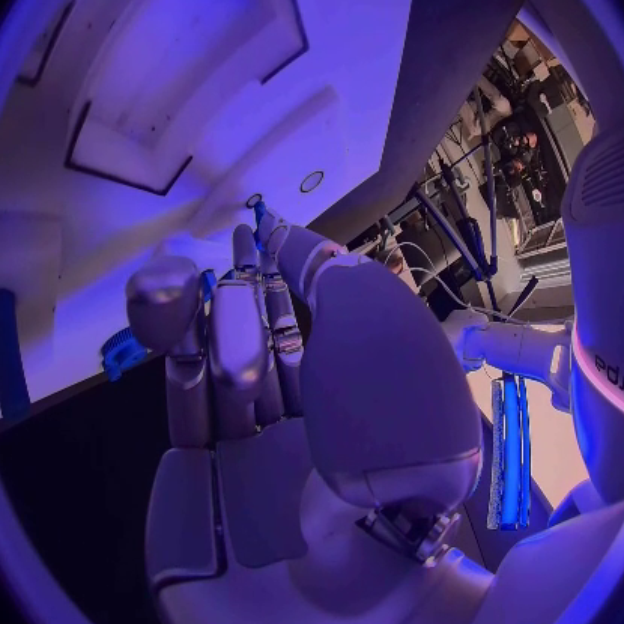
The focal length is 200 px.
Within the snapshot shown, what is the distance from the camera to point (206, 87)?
44 millimetres

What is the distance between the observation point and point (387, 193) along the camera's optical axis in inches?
14.34

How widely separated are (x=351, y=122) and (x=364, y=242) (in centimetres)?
153.5

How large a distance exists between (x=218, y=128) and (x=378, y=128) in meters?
0.139

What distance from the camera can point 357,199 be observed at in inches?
11.37

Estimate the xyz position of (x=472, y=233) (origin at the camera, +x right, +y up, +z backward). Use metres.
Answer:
(0.528, 0.199, -0.515)

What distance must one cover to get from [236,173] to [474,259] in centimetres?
75.4

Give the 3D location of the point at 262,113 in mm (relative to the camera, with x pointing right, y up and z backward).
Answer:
(-23, 72, -73)

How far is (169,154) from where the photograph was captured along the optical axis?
52 mm

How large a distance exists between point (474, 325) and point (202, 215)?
0.526 meters

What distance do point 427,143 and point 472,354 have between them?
1.263 feet

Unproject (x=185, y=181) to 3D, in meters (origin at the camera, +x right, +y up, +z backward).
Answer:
(-0.062, 0.050, -0.079)

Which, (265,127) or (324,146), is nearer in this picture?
(265,127)

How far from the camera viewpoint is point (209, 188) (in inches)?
3.72

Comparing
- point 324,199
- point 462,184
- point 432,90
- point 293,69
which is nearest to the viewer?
point 293,69

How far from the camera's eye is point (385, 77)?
0.287 feet

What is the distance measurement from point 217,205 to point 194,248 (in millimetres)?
40

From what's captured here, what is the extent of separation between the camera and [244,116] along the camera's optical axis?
68 millimetres

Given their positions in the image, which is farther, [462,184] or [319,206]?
[462,184]

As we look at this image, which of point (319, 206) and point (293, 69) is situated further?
point (319, 206)

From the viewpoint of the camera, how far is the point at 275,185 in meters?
0.129

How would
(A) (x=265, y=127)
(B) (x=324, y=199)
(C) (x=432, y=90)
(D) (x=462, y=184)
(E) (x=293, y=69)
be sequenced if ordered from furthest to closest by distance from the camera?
1. (D) (x=462, y=184)
2. (B) (x=324, y=199)
3. (C) (x=432, y=90)
4. (A) (x=265, y=127)
5. (E) (x=293, y=69)

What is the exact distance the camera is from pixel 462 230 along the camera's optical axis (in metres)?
0.590
